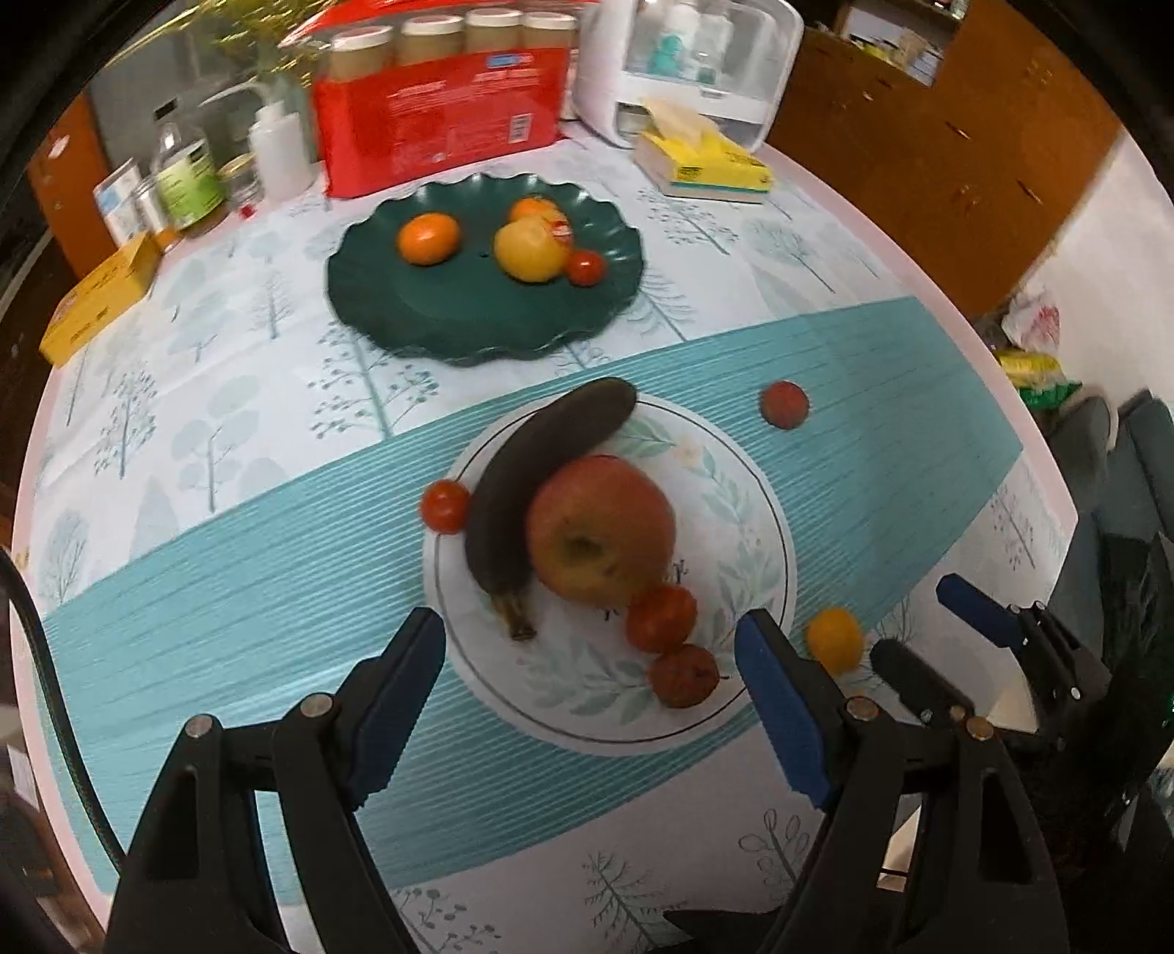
toward the green plate at (412, 323), the camera-relative depth direction for the apple: farther
Carrying the apple to the green plate at (412, 323) means a horizontal move to the left in the frame.
Going from the white plate at (748, 529) to the green plate at (412, 323) in camera left/right, up/down and forward/back terms: 8 inches to the left, 5 inches up and 1 inch forward.
In this shot, the vertical image direction of the green plate at (412, 323) with respect to the apple is up.
